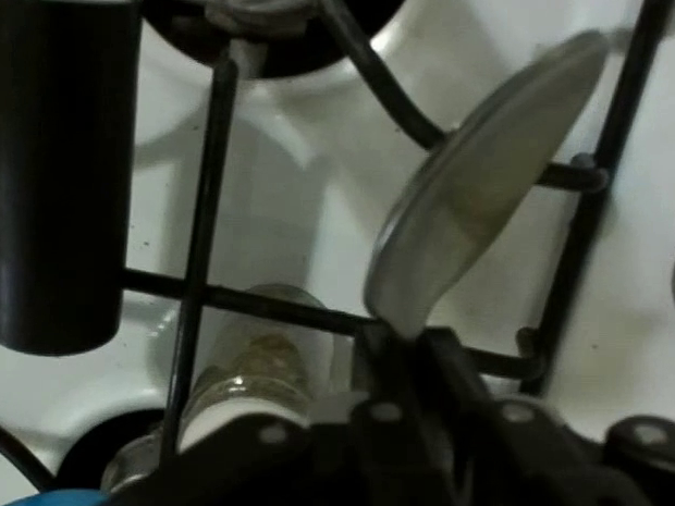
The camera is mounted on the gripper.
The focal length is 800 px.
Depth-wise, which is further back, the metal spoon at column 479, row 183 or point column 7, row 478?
point column 7, row 478
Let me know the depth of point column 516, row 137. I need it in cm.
15.2 centimetres
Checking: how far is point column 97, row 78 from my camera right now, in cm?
18.5 centimetres
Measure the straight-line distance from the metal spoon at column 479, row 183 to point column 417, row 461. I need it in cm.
6.4 centimetres
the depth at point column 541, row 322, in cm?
26.2 centimetres
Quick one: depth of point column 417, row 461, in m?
0.109 metres
